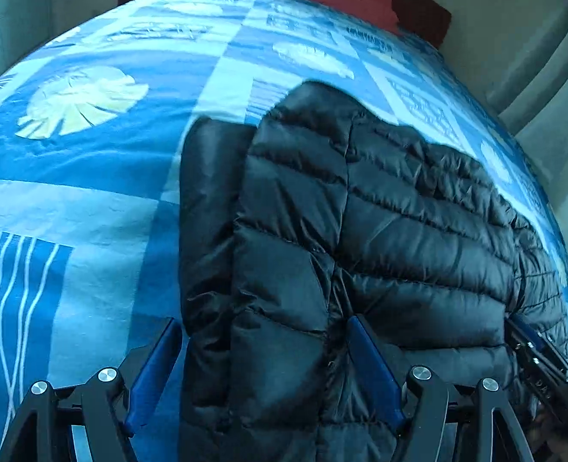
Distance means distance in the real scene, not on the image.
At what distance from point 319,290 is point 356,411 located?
59mm

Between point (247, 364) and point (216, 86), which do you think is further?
point (216, 86)

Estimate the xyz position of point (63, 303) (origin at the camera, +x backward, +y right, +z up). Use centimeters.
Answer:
(-9.3, -11.0, -3.4)

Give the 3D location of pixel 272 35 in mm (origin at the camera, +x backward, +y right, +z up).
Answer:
(-364, -12, 342)

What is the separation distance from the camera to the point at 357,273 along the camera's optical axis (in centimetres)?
12.2

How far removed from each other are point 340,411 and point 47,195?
20.3 centimetres

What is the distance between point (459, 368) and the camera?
121 millimetres

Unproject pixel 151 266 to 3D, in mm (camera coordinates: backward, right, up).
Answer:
(-120, -67, -17)

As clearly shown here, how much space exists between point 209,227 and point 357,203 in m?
0.074

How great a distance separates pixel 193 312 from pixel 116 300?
1.79 inches

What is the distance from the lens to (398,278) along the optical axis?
0.126 metres

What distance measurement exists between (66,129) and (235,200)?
158mm

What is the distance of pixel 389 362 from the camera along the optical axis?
0.075 m

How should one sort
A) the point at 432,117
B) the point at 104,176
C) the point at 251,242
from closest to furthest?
the point at 251,242, the point at 104,176, the point at 432,117

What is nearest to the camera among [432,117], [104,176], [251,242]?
[251,242]

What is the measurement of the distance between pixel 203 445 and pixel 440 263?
0.150 meters

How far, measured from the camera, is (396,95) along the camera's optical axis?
0.381 m

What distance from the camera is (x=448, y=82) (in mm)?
753

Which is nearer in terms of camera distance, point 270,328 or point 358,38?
point 270,328

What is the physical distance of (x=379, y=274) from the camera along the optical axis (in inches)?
4.88

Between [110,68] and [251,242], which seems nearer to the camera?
[251,242]

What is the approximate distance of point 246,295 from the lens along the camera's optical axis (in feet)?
0.321

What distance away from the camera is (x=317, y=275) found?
0.113 m
